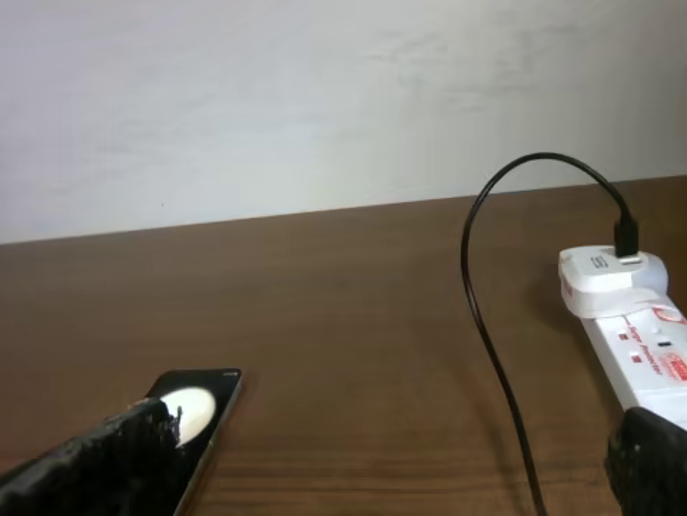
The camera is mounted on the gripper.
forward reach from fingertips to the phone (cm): 18.2
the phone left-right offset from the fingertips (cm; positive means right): -14.2
